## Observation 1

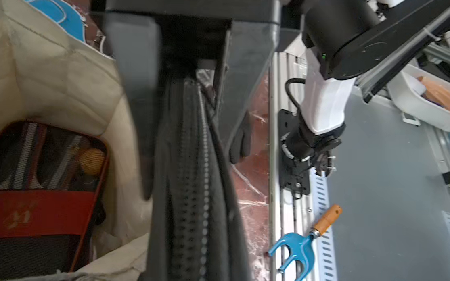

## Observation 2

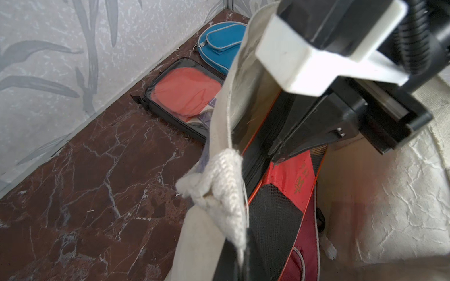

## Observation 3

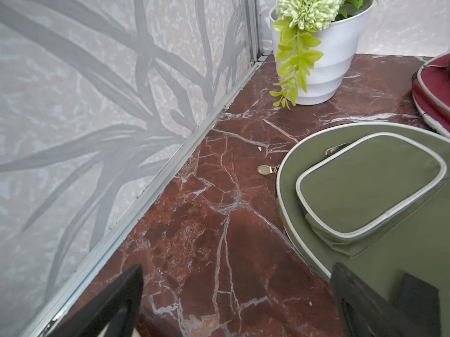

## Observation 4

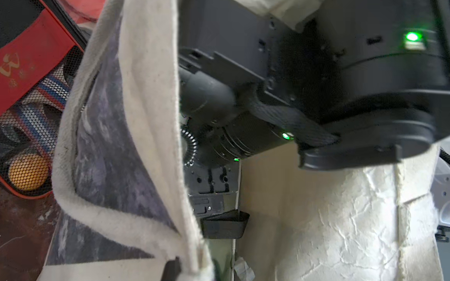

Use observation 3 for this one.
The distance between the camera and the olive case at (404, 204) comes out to 16.5 centimetres.
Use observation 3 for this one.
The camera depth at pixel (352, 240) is 16.2 centimetres.
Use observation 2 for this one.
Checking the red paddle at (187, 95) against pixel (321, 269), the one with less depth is pixel (321, 269).
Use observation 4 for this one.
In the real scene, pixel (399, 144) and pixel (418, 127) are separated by 1.2 centimetres, point to point.
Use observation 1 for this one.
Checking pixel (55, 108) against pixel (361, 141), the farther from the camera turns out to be pixel (361, 141).
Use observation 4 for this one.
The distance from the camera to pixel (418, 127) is 12.2 centimetres.
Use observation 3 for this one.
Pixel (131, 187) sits 32.9 centimetres from the camera.
